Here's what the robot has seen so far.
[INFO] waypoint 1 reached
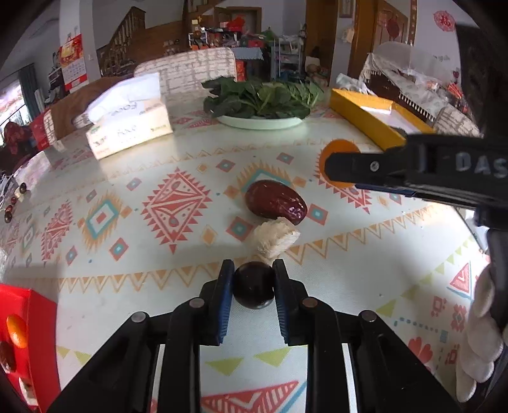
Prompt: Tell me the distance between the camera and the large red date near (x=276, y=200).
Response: 14.4 centimeters

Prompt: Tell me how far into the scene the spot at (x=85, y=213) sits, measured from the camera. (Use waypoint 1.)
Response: 17.0 centimeters

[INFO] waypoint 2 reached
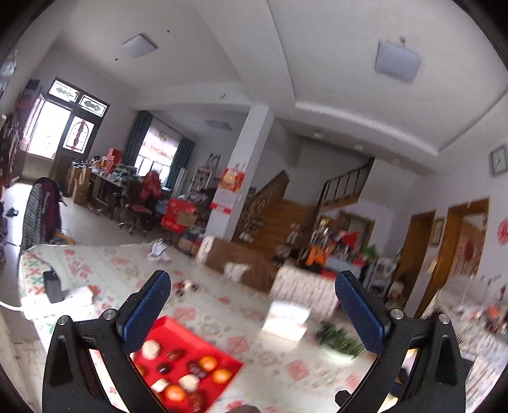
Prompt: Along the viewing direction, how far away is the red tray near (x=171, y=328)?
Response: 40.9 centimeters

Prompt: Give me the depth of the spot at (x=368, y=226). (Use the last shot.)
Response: 437.9 centimeters

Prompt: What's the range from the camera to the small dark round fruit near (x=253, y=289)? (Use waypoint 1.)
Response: 10.6 centimeters

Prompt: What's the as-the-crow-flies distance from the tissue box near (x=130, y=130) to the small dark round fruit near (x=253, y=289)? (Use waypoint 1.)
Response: 27.9 centimeters

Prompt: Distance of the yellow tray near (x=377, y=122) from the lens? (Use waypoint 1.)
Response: 24.1 centimeters

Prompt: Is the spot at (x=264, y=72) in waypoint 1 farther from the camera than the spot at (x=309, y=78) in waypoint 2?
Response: yes

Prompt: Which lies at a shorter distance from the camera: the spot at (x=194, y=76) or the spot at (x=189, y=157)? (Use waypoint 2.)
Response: the spot at (x=194, y=76)

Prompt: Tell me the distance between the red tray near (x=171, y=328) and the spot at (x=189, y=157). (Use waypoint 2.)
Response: 689.3 centimeters

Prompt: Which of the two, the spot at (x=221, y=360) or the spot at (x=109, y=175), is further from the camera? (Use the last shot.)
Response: the spot at (x=109, y=175)

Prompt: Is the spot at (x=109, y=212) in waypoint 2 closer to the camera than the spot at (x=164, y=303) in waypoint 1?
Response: no

